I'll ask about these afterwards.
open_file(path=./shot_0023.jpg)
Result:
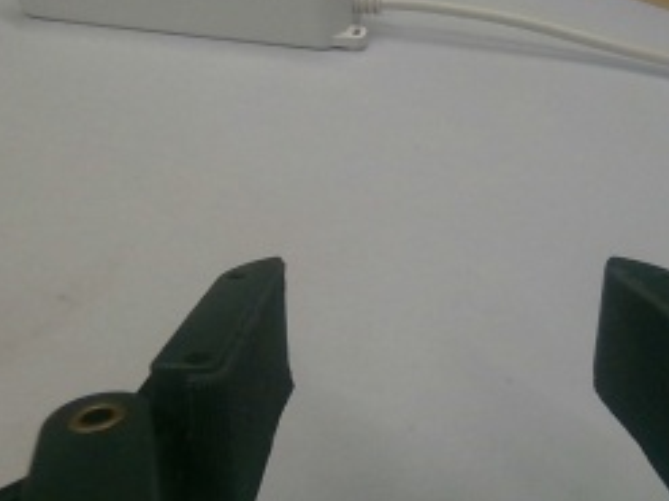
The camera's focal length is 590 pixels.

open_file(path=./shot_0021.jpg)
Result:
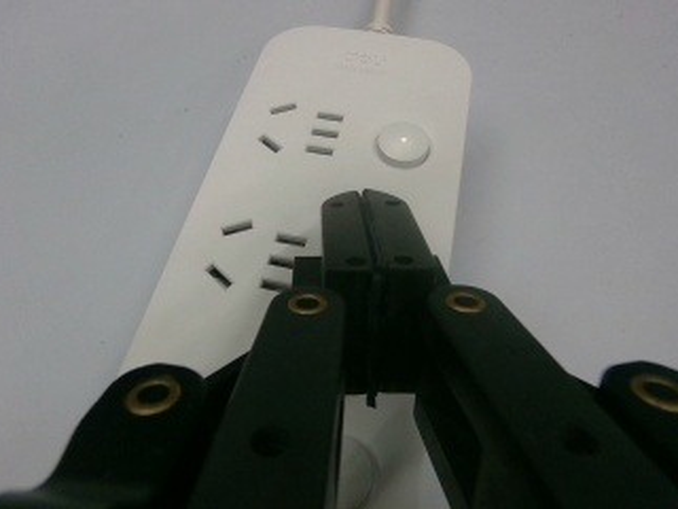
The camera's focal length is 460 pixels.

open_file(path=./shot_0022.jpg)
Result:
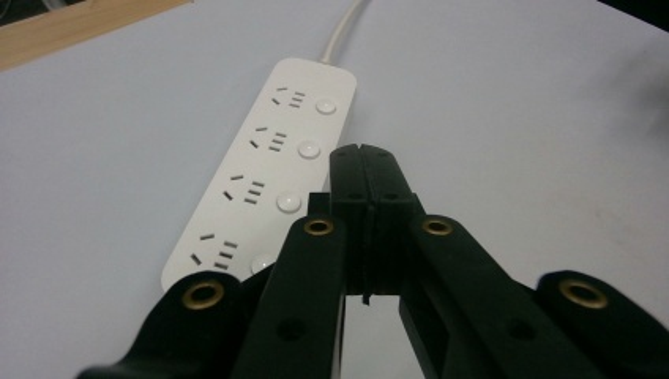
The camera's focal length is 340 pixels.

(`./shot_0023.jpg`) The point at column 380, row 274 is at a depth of 21.4cm.
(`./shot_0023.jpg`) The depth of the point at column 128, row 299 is 20.6cm.
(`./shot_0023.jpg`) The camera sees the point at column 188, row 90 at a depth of 31.2cm.
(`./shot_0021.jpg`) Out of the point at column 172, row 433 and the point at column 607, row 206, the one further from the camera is the point at column 607, row 206.
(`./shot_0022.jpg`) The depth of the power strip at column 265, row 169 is 22.4cm.
